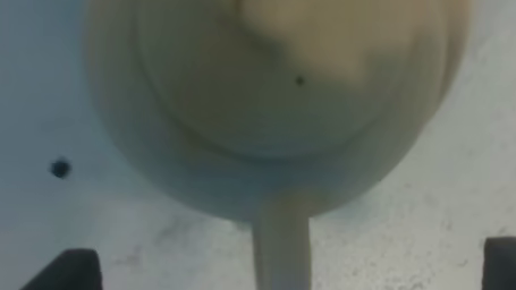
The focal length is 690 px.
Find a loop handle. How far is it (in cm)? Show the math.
Pixel: (284, 267)
Opposite edges: (254, 267), (310, 263)
Apparent size = √((310 − 254)² + (267 − 263)²) = 56 px
Actual size ≈ 1.7 cm
Distance from the camera = focal length × actual size / apparent size = 690 × 1.7 / 56 = 20.9 cm
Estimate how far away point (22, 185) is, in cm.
20.3
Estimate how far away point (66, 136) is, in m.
0.204
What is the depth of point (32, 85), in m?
0.202
